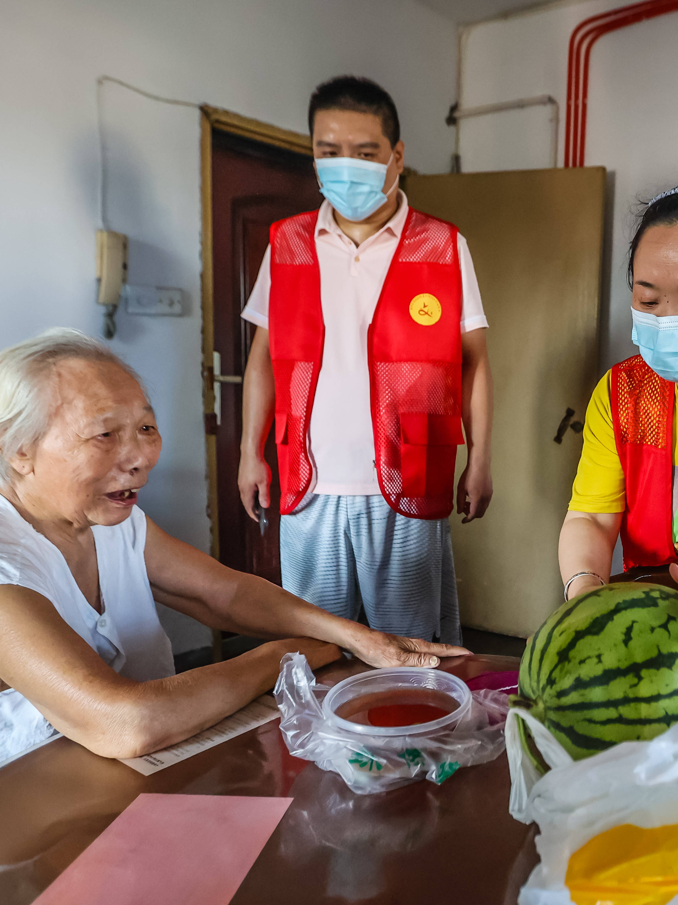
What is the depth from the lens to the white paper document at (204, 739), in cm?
95.4
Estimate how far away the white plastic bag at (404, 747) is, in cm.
86.7
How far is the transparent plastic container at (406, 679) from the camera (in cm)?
98.6
